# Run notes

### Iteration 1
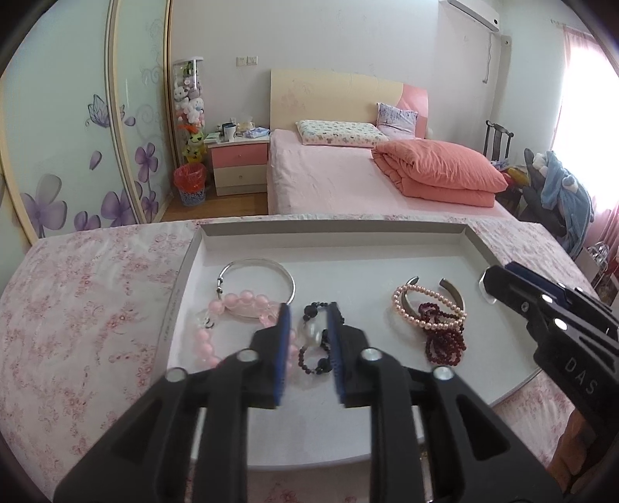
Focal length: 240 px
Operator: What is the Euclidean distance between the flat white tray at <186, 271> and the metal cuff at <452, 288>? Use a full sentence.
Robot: The segment joining the flat white tray at <186, 271> and the metal cuff at <452, 288> has a length of 251mm.

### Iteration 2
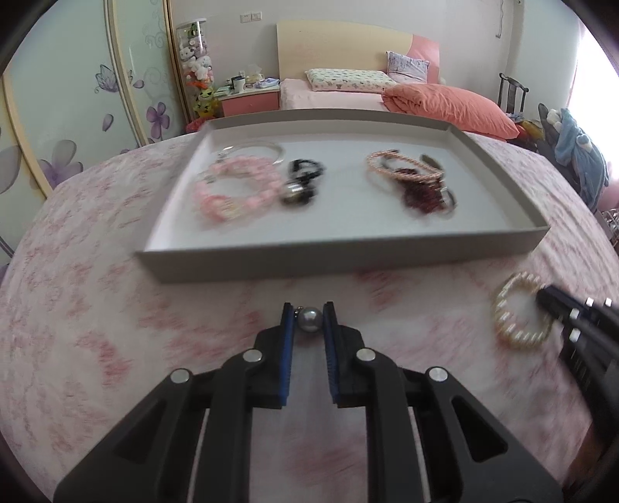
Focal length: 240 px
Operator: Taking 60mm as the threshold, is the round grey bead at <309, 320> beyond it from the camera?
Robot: yes
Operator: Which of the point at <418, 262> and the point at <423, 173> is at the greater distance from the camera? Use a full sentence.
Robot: As for the point at <418, 262> and the point at <423, 173>, the farther away is the point at <423, 173>.
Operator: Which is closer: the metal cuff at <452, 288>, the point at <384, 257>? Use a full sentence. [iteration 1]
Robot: Between the point at <384, 257> and the metal cuff at <452, 288>, the nearer to the camera turns out to be the metal cuff at <452, 288>.

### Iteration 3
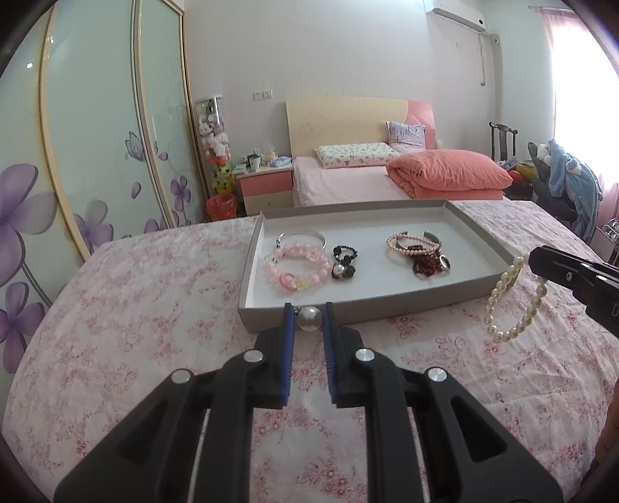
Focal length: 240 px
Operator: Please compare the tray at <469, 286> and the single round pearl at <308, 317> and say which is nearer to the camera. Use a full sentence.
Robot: Looking at the tray at <469, 286> and the single round pearl at <308, 317>, what sits nearer the lens is the single round pearl.
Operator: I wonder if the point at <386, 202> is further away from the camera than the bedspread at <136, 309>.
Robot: yes
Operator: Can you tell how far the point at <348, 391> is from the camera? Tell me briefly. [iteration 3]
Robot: Measured from the camera, the point at <348, 391> is 65mm away.
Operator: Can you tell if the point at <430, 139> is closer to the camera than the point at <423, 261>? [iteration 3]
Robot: no
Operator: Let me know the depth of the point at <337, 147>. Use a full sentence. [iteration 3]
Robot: In camera coordinates, the point at <337, 147> has a depth of 1892mm.
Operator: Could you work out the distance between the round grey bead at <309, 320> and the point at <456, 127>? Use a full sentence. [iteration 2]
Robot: The estimated distance from the point at <456, 127> to the round grey bead at <309, 320> is 313mm.
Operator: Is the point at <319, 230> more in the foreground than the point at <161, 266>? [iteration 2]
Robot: no
